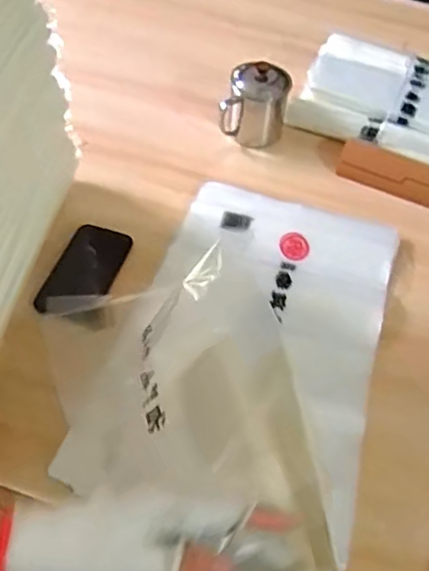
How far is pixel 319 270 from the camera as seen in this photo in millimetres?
778

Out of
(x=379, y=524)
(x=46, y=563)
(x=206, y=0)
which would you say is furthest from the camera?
(x=206, y=0)

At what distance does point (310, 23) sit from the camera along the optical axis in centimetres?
115.6

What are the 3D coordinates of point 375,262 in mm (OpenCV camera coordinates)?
(213, -29, 785)

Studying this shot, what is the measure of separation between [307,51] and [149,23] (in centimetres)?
29.2

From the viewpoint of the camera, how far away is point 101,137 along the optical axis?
94.8 centimetres

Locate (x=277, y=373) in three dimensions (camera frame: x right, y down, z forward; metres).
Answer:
(0.048, 0.068, 0.445)

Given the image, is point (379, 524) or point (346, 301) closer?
point (379, 524)

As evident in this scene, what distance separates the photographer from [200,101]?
102.0cm

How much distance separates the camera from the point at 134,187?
0.893 m

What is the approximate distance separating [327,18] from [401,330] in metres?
0.699

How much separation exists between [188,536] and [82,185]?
2.068 ft

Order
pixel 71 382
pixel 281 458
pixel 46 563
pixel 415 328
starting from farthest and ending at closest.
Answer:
pixel 415 328, pixel 71 382, pixel 281 458, pixel 46 563

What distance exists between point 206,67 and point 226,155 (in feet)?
0.713

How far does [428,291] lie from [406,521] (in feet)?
1.032

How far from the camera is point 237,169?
925 mm

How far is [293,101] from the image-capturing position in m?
0.961

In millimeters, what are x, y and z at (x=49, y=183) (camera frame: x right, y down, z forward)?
(-206, -125, 759)

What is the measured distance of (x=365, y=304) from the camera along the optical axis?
2.452ft

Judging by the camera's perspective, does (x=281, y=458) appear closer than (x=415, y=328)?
Yes

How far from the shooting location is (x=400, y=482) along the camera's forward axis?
2.029 feet

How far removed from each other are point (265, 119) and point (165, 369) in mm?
550

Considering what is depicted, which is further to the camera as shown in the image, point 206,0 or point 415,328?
point 206,0
